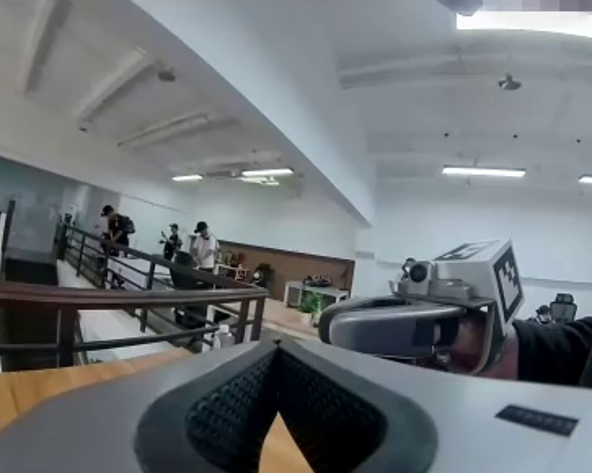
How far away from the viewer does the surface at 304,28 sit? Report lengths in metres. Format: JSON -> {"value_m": 1.610}
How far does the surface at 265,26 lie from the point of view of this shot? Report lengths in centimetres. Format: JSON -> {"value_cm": 120.4}
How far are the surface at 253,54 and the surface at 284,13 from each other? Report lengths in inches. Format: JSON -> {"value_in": 25.1}
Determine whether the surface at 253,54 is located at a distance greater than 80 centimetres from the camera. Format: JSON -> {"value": true}
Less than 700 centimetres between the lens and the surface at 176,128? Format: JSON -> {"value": true}
